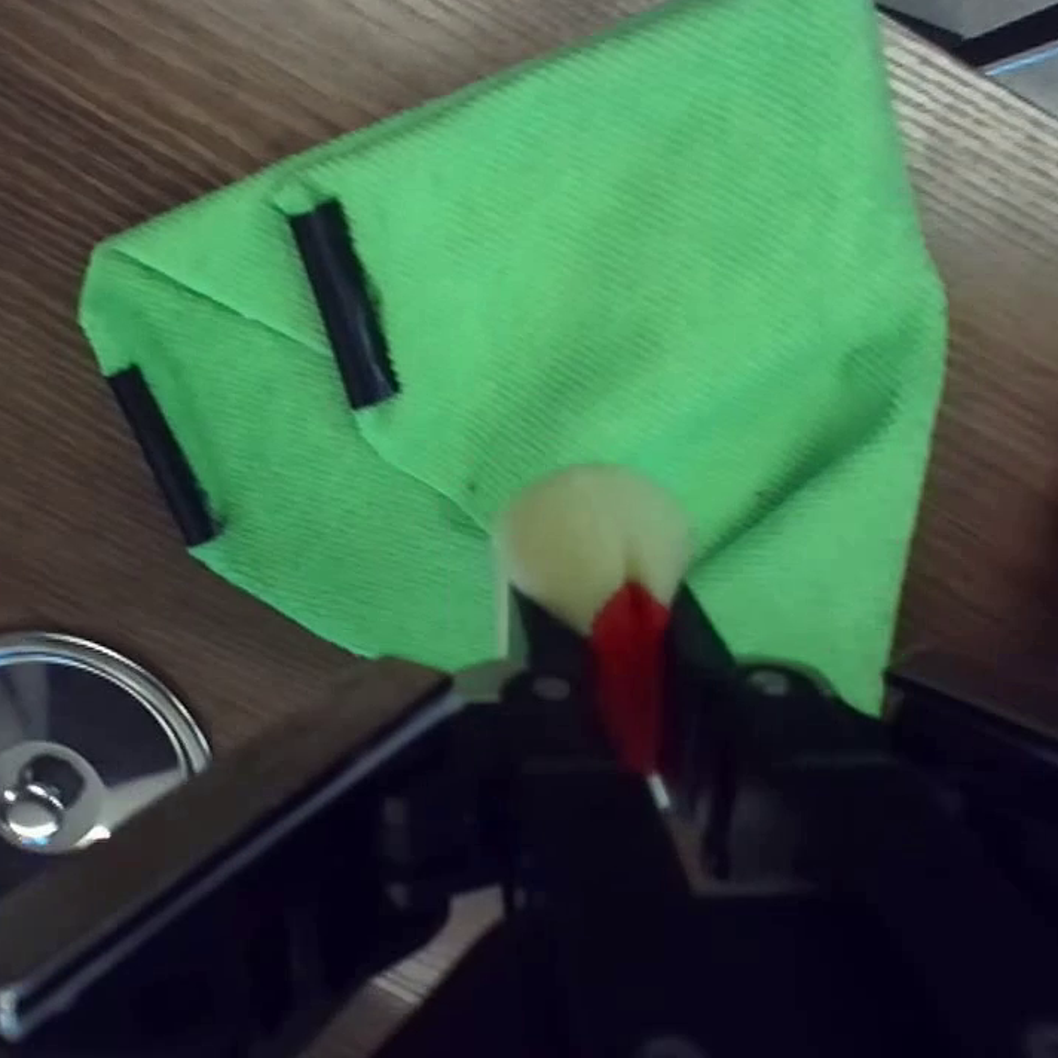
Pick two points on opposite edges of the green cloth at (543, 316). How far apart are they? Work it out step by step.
Real span ≈ 21.1 cm
Edges: (87, 273), (941, 355)
Apparent span = √((941 - 87)² + (355 - 273)²) = 858 px
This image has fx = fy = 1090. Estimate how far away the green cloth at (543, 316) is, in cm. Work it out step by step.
Distance from the camera = focal length × real span / apparent span = 1090 × 21.1 / 858 = 26.8 cm
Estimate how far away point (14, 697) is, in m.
0.301
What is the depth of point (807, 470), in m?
0.278
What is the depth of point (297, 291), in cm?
26.8
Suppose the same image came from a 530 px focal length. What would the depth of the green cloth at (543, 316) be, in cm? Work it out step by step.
Distance from the camera = focal length × real span / apparent span = 530 × 21.1 / 858 = 13.0 cm
